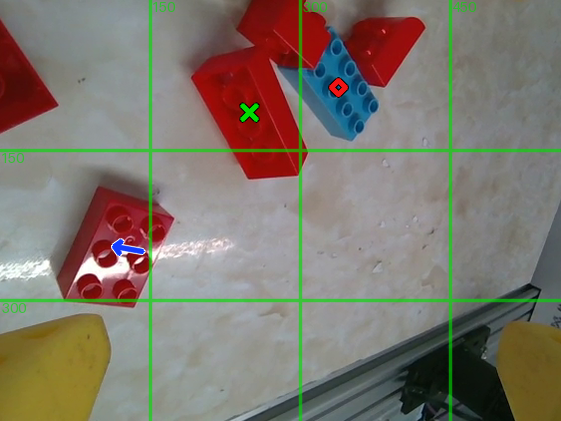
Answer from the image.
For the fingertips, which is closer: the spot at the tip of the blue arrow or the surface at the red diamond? spot at the tip of the blue arrow
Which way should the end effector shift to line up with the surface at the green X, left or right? left
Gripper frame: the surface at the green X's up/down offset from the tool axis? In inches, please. up 1.0
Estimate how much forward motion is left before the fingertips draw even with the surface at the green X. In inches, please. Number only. 4.6
